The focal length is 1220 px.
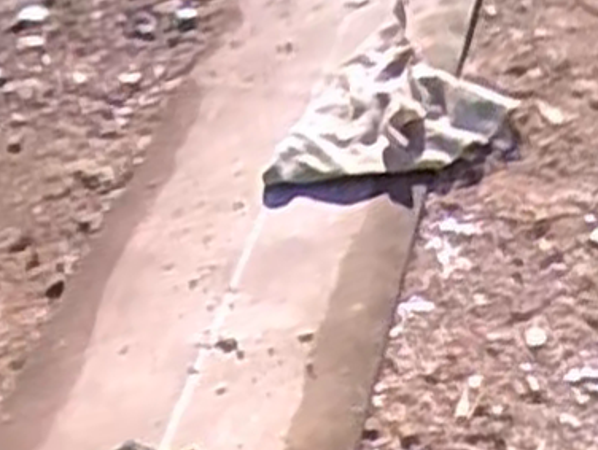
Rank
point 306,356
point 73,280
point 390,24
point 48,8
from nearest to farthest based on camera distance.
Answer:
point 306,356 < point 73,280 < point 390,24 < point 48,8

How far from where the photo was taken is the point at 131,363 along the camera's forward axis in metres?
1.037

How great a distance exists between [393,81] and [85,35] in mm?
403

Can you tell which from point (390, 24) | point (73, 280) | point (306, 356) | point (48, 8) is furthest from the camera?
point (48, 8)

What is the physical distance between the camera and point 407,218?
112.6cm

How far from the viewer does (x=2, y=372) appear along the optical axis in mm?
1058

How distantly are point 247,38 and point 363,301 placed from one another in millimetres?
425

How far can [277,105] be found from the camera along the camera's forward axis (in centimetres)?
128.6

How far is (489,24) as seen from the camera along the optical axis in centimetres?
132.7

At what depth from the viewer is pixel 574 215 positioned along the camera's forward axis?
1.111 m

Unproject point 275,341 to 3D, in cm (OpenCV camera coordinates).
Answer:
(-1.9, 9.8, 102.8)

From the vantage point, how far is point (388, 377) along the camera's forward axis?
98.7 centimetres

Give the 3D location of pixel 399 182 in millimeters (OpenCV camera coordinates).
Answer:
(96, -41, 1165)

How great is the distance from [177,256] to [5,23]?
0.533 m

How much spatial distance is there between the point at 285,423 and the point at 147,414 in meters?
0.111

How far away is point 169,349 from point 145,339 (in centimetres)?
3.4

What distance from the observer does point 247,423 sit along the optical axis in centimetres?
96.9

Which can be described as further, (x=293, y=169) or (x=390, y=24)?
(x=390, y=24)

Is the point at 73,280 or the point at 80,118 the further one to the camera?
the point at 80,118

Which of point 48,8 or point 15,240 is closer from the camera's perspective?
point 15,240

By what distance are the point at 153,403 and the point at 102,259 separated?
0.692 feet

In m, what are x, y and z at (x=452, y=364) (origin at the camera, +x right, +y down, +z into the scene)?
(0.126, 0.115, 0.996)

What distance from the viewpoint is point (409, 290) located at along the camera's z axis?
3.495 ft
